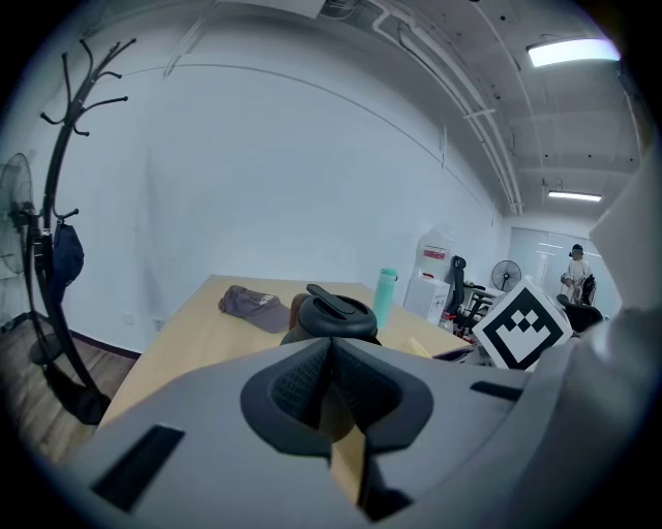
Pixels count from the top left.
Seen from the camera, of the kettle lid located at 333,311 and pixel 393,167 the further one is pixel 393,167.
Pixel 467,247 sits 6.8 feet from the camera.
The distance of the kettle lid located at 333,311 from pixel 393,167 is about 4.8 feet.
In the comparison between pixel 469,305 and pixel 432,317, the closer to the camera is pixel 432,317.
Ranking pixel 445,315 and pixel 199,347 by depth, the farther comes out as pixel 445,315.
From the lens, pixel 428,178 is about 4.7 feet away.
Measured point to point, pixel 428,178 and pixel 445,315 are 5.0 feet apart.
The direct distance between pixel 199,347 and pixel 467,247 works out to 10.3 feet.
